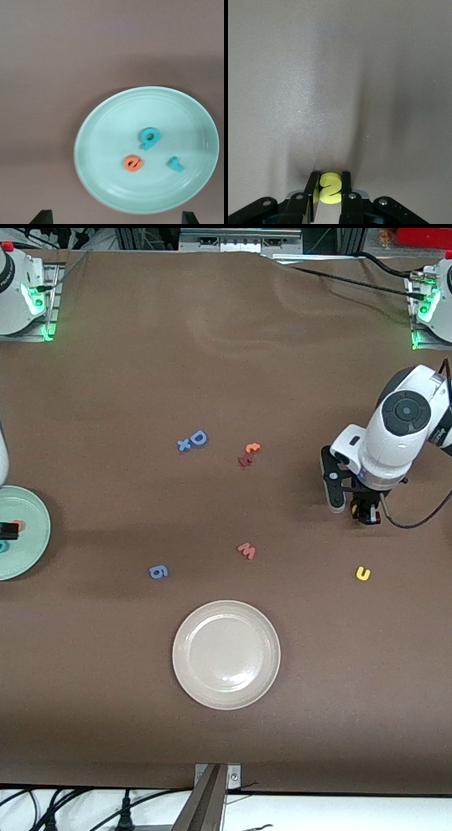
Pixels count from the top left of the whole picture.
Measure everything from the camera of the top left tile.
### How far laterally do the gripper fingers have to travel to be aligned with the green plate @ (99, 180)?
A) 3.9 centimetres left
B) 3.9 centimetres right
A)

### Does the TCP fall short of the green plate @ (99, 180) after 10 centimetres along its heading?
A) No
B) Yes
B)

